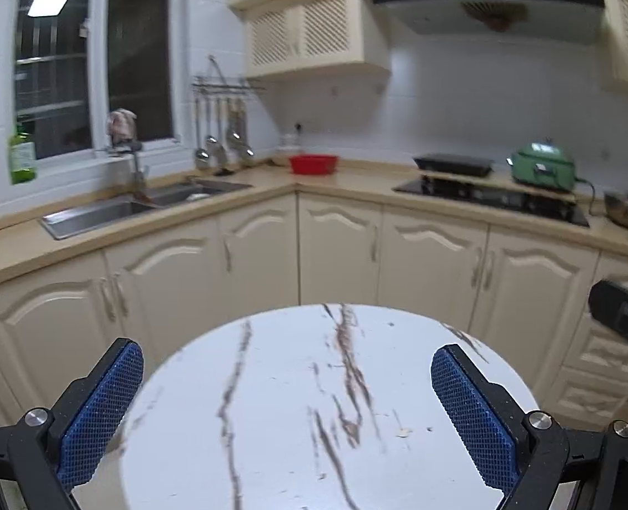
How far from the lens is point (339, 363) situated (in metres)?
0.486

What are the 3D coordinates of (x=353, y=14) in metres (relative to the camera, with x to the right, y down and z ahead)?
(0.209, -1.134, 1.406)

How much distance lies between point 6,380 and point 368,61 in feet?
6.241

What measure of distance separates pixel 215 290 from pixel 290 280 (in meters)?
0.452

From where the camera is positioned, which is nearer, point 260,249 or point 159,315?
point 159,315

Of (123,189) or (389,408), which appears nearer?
(389,408)

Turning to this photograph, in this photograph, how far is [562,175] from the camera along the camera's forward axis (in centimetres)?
101.1

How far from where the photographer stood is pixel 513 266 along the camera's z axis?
43.71 inches

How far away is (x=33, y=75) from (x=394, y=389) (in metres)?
1.782

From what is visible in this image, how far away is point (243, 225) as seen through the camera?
1353 millimetres

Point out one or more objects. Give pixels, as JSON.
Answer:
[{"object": "round white marble table", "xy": [318, 441]}]

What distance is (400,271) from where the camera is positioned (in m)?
1.393

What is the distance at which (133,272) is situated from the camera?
99.8 cm

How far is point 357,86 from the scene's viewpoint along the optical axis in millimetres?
1834

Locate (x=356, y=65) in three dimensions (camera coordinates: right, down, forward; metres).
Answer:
(0.225, -0.931, 1.581)

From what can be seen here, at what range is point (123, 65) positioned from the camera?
1.407 metres

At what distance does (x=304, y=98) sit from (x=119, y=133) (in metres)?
1.197

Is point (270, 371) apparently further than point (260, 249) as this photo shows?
No
